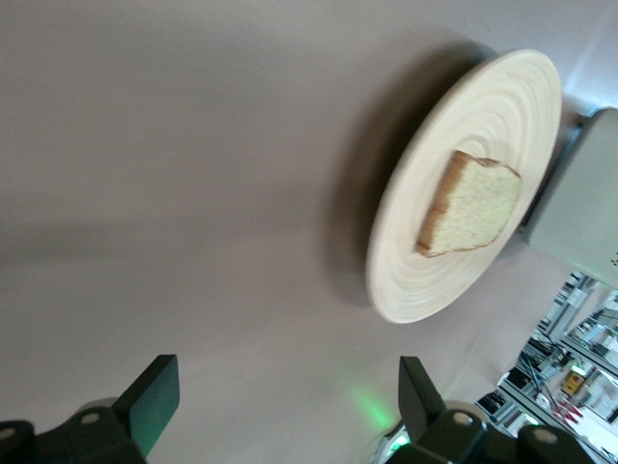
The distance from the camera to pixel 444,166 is 34.2 centimeters.
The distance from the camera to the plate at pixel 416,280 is 40.6 centimeters.
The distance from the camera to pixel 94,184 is 18.6 centimeters.
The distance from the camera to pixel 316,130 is 25.6 centimeters.
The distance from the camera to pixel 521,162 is 44.0 centimeters.
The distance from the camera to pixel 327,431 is 52.7 centimeters.
